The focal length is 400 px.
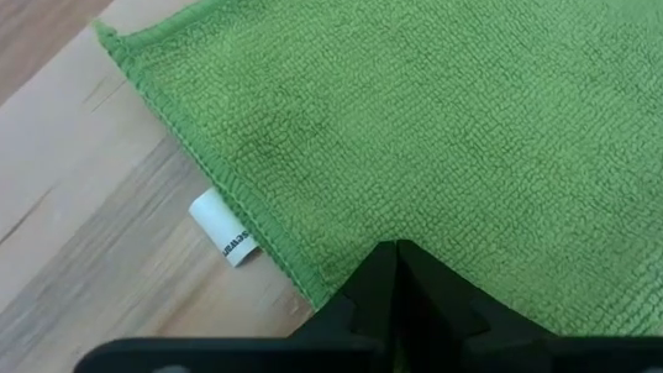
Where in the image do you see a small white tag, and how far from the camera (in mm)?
(225, 229), 110 mm

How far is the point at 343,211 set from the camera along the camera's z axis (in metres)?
0.11

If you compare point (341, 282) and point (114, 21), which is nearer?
point (341, 282)

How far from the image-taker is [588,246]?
0.11 metres

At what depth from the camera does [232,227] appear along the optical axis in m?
0.11

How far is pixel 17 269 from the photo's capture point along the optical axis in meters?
0.11

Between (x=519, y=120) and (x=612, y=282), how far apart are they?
2.04 inches

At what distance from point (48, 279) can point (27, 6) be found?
0.08 metres

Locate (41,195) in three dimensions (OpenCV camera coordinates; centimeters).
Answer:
(-8.1, 0.3, 11.5)

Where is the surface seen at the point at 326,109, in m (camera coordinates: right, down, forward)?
(-0.001, -0.022, 0.116)

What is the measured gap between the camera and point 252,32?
12.1 centimetres

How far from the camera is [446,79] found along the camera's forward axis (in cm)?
11.7

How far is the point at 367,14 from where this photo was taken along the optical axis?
0.401 ft

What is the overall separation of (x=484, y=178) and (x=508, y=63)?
0.122ft

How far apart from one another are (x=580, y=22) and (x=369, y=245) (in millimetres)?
97

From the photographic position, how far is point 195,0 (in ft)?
0.42

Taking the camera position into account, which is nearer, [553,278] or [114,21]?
[553,278]
